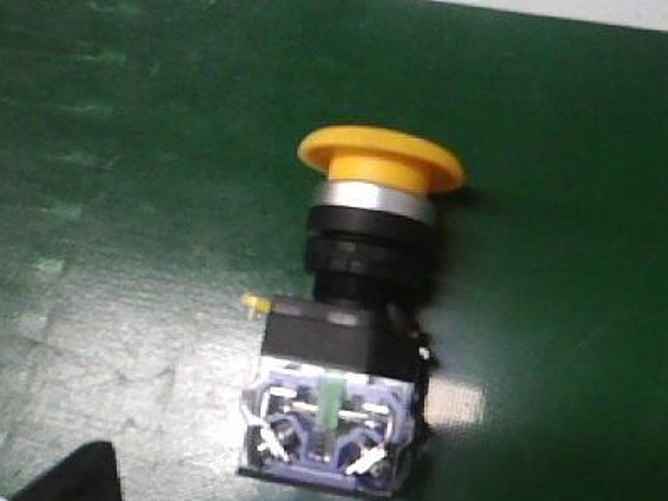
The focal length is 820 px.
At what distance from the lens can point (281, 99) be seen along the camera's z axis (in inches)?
8.56

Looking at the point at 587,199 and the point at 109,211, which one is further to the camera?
the point at 109,211

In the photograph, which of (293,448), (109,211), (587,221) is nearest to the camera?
(293,448)

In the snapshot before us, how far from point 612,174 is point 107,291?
129mm

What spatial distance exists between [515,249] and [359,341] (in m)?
0.049

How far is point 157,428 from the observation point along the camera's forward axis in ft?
0.661

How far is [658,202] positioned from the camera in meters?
0.194

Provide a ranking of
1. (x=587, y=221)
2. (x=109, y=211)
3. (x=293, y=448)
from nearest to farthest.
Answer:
(x=293, y=448) → (x=587, y=221) → (x=109, y=211)

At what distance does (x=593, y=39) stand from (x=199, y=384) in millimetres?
131

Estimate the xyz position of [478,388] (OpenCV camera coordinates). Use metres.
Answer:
(0.034, 0.032, 0.191)

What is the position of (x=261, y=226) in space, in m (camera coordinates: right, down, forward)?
(-0.018, -0.006, 0.210)

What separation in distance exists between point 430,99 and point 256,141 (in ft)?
0.151

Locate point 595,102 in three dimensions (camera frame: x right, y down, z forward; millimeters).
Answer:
(65, -37, 203)

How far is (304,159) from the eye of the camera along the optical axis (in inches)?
7.54

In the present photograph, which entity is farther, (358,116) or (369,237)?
(358,116)

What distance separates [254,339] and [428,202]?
0.055 metres

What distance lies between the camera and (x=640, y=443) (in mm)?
181

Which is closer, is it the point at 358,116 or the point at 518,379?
the point at 518,379

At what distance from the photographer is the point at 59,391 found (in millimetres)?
208

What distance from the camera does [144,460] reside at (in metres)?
0.200

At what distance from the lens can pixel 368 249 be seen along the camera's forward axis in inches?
6.96

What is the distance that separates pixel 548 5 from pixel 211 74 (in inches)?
5.24

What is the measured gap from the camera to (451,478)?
0.187m
